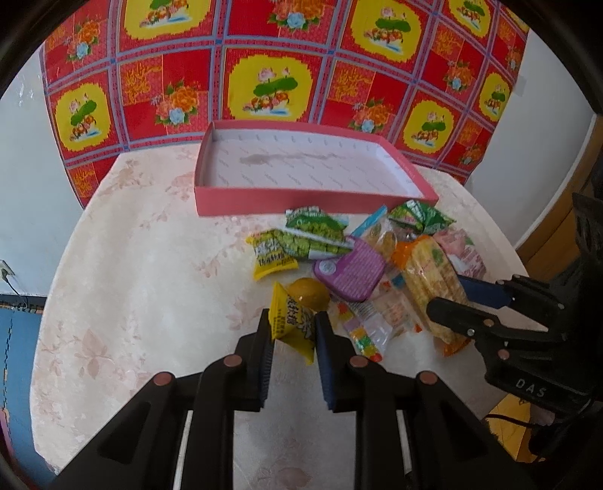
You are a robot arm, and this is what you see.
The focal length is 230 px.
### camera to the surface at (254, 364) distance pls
3.0 inches

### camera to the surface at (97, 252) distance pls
6.0 inches

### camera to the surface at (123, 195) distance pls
7.9 inches

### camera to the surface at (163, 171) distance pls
9.3 inches

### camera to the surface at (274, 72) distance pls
9.2 inches

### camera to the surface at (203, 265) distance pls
6.6 inches

